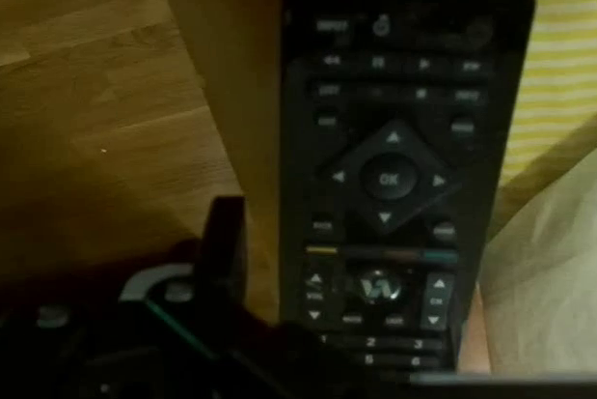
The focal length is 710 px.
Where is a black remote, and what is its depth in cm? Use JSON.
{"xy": [403, 28], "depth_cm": 15.3}
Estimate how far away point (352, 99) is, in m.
0.165
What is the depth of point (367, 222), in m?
0.186
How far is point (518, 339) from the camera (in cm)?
30.0
